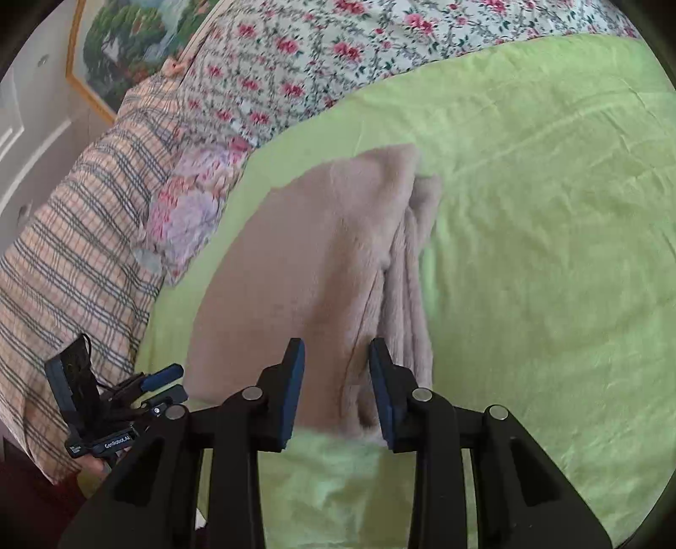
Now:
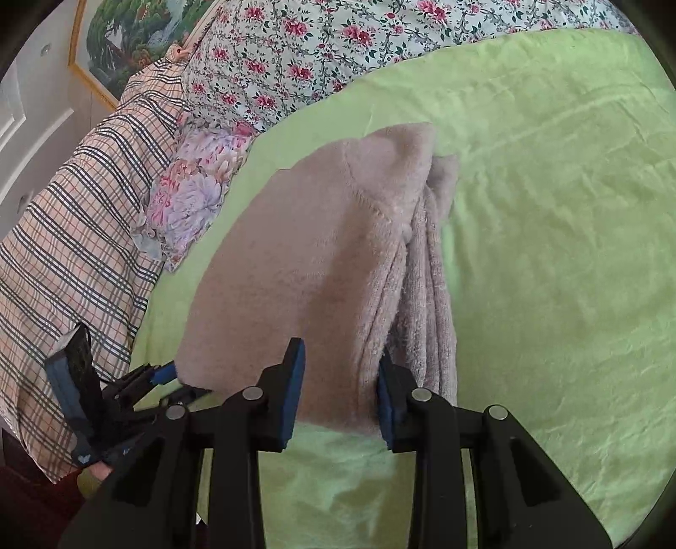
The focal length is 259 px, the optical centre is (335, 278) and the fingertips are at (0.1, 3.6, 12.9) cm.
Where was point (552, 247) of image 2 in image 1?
[526, 268]
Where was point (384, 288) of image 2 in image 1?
[363, 315]
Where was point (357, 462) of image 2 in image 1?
[346, 464]
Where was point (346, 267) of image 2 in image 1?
[332, 293]
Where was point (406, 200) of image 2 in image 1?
[385, 230]
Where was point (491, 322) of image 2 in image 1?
[465, 340]
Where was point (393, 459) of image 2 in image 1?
[376, 462]
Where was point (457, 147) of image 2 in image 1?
[442, 165]
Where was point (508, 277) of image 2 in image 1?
[484, 297]
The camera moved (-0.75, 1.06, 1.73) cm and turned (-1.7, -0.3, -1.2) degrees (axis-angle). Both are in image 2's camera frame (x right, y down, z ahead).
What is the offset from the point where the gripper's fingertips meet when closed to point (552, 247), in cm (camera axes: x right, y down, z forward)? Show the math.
Match in image 1: (526, 268)
Lens distortion: too large to triangulate
Estimated depth ≈ 11.3 cm
Right of the camera ≈ 12.9 cm
Down from the camera ≈ -1.8 cm
Offset = (right, down, depth) - fingertips = (12.9, -1.8, 11.3) - (0.1, 3.6, 12.9) = (12.8, -5.4, -1.6) cm
Would closing now pinch that exact spot? no
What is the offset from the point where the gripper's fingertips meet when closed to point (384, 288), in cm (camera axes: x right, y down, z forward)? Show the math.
Match in image 1: (363, 315)
Lens distortion: small
Corrected for the turn = (363, 315) rotated by (1.7, 0.3, 1.2) degrees = (364, 308)
Parallax in x = 364 - 384 = -20 px
Pixels from centre = 364 - 335 = 29 px
Depth = (focal length · move right - pixels from centre · move ahead) / parallax = (259 · (-0.75) - 29 · 1.73) / (-20) = (-194.25 - 50.17) / (-20) = -244.42 / (-20) = 12.2 cm
Right of the camera = (x - centre x) · depth / focal length = (384 - 335) · 12.2 / 259 = 2.3 cm
Down from the camera = (y - centre y) · depth / focal length = (288 - 278) · 12.2 / 259 = 0.5 cm
Offset = (right, down, depth) - fingertips = (2.3, 0.5, 12.2) - (0.1, 3.6, 12.9) = (2.2, -3.1, -0.7) cm
Would closing now pinch that exact spot? no
